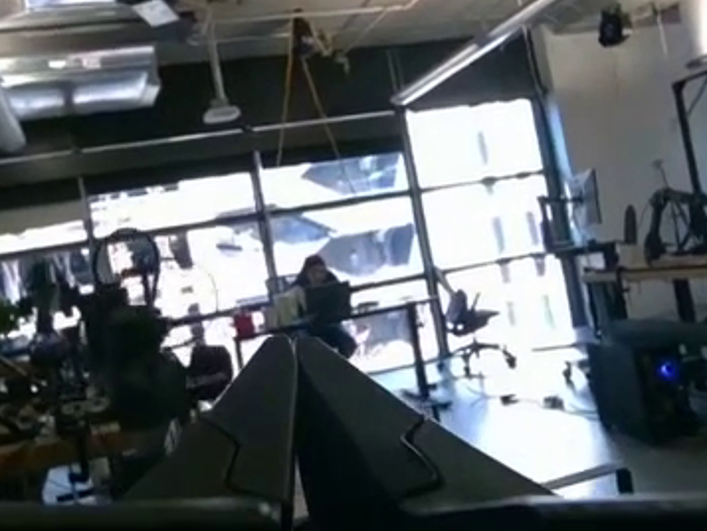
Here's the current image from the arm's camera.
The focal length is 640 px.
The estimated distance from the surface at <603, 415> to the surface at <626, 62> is 3.0 m.
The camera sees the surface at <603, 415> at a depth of 3.8 m.
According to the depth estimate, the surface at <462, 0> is 4.6 m from the camera.
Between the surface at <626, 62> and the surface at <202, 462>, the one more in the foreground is the surface at <202, 462>.
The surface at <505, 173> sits 5.4 m from the camera.
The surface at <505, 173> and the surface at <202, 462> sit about 5.5 m from each other.
